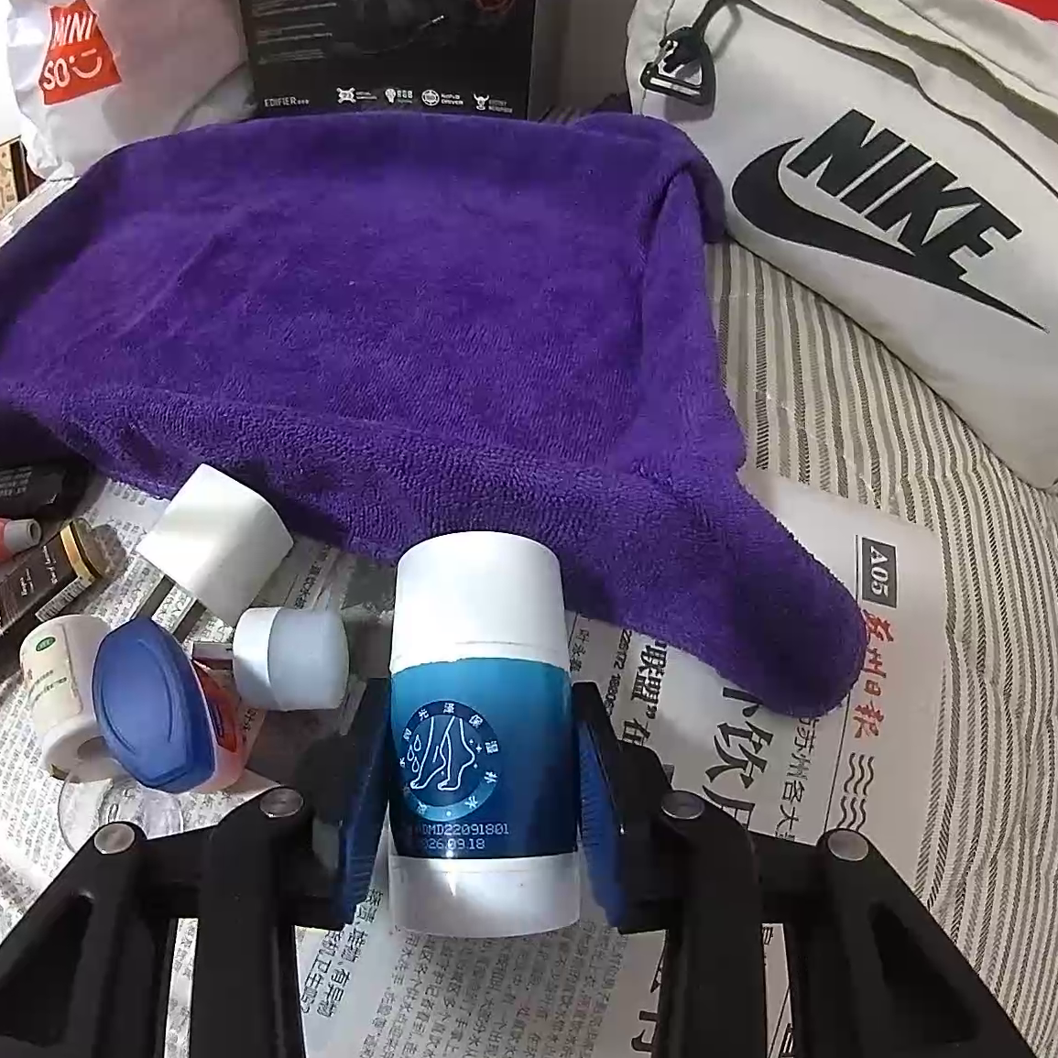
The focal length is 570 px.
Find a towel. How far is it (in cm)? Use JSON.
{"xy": [412, 325], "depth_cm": 17.9}
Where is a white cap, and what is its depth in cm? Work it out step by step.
Pixel: (478, 594)
Edges: (396, 604), (562, 600)
Size in pixels = sqrt((562 - 396)**2 + (604 - 600)**2) = 166 px
True size ~ 3.2 cm
Depth = focal length * true size / size in pixels = 570 * 3.2 / 166 = 11.0 cm
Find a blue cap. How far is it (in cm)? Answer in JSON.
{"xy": [152, 714], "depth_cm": 9.0}
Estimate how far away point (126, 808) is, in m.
0.109
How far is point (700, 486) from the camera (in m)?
0.106
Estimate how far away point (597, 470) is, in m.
0.112
